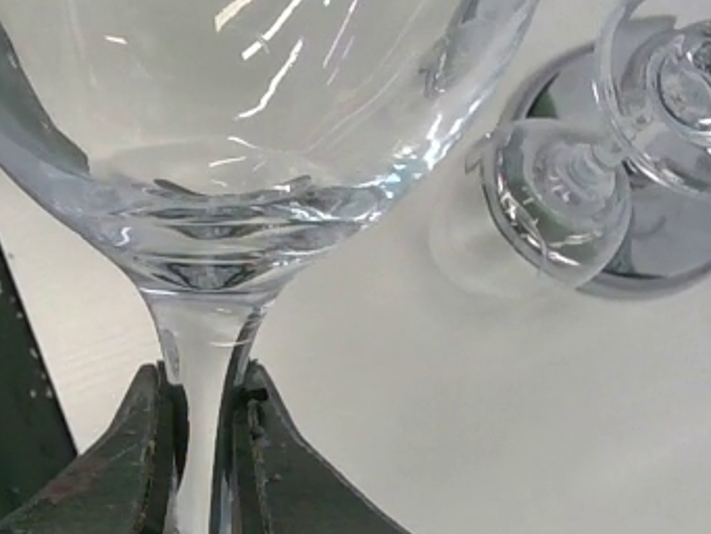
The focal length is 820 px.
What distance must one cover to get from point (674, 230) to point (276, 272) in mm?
405

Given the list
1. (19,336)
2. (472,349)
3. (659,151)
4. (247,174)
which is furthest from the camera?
(472,349)

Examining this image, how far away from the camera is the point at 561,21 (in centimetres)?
50.3

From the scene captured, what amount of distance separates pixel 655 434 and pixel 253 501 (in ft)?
1.42

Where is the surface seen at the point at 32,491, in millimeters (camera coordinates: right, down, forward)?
(-174, 122, 421)

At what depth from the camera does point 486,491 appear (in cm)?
45.9

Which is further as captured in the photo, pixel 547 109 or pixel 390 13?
pixel 547 109

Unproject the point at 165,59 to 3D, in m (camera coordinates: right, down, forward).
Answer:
(-0.028, -0.031, 0.119)

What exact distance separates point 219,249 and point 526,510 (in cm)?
38.7

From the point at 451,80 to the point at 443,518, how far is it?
0.37 meters

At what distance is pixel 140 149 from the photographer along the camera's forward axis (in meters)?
0.12

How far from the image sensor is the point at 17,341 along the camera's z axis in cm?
43.1

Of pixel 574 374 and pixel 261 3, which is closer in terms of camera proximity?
pixel 261 3

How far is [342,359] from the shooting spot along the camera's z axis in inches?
18.02

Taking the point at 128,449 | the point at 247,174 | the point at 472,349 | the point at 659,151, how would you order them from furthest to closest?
the point at 472,349 > the point at 659,151 > the point at 247,174 > the point at 128,449

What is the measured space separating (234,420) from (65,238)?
1.199 ft

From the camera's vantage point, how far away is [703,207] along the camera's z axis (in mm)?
484

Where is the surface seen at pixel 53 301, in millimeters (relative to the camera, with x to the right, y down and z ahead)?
(-169, 19, 439)

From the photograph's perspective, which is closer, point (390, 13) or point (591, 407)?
point (390, 13)

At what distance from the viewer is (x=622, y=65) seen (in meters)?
0.24

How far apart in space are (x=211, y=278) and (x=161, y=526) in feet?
0.15

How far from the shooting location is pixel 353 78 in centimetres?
12.3

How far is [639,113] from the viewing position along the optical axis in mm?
239
